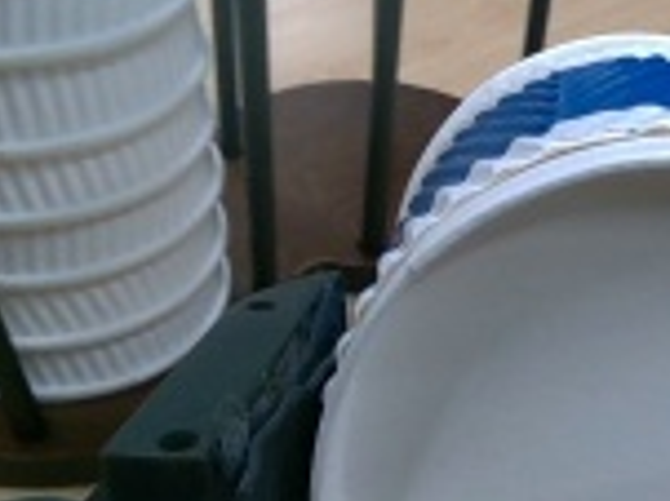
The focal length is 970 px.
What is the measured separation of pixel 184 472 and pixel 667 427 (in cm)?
4.0

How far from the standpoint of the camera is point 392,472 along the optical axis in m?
0.085

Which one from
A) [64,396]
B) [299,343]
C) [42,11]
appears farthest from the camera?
[64,396]

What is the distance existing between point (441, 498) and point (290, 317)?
0.081 feet

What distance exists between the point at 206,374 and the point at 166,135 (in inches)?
5.33

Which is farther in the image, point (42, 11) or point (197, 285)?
point (197, 285)

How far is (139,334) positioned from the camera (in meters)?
0.238

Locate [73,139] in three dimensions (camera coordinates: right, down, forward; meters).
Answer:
(-0.047, -0.020, 0.200)

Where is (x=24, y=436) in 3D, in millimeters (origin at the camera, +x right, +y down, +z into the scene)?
(-66, 42, 231)

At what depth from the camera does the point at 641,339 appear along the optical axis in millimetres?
79

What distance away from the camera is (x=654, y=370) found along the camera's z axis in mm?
79

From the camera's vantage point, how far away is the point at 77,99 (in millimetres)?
197

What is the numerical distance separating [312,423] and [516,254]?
2.6cm

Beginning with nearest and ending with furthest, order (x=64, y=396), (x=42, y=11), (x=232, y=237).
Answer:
(x=42, y=11), (x=64, y=396), (x=232, y=237)

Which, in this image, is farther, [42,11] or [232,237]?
[232,237]

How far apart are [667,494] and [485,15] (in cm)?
38.5

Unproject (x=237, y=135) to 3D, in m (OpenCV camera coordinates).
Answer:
(-0.028, -0.035, 0.314)

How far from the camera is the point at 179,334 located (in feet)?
0.811

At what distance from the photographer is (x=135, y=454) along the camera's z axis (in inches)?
2.99

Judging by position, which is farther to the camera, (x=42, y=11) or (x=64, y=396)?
(x=64, y=396)

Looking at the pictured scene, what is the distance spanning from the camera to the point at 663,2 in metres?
0.464

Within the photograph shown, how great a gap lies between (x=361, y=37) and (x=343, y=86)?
69mm

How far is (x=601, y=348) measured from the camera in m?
0.080
